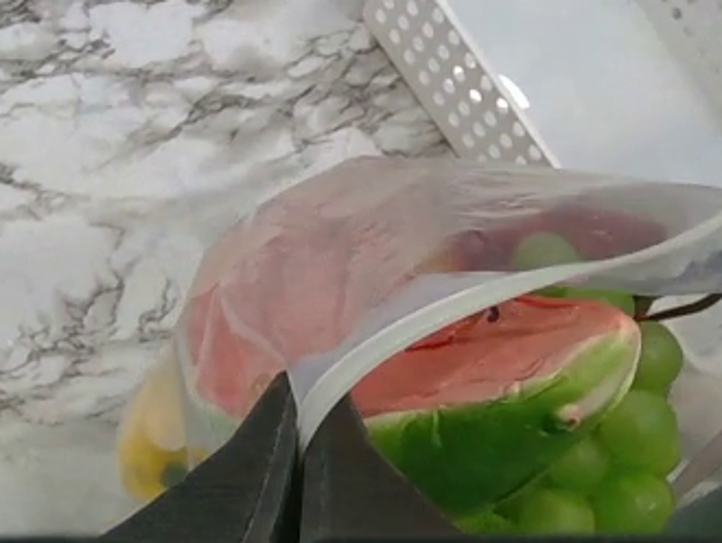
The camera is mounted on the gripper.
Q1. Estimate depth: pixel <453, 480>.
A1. Approximately 0.151 m.

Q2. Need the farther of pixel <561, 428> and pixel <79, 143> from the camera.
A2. Pixel <79, 143>.

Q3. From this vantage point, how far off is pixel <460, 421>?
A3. Approximately 0.147 m.

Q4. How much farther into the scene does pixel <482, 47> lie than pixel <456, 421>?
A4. Approximately 0.399 m.

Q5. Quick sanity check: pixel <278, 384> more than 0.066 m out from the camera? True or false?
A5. True.

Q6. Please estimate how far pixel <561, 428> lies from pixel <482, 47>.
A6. Approximately 0.437 m.

